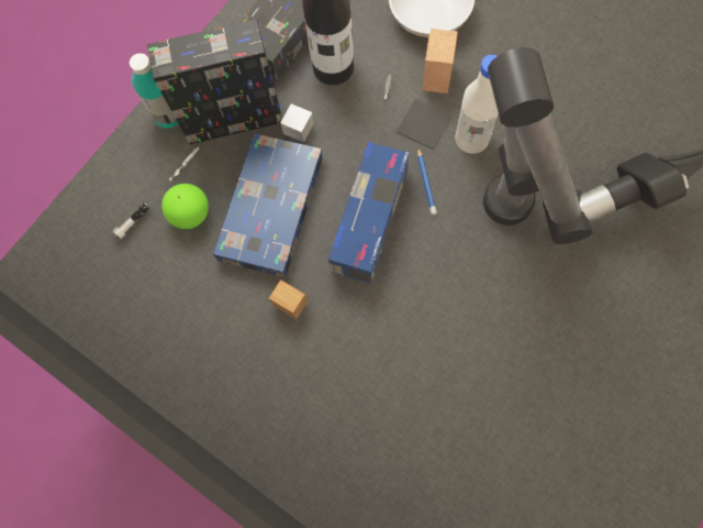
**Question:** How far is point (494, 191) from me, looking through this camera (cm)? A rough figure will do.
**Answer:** 118

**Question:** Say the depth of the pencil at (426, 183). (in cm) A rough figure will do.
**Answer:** 122

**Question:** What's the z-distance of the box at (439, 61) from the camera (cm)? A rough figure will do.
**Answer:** 119

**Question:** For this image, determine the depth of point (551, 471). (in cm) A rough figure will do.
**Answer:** 108

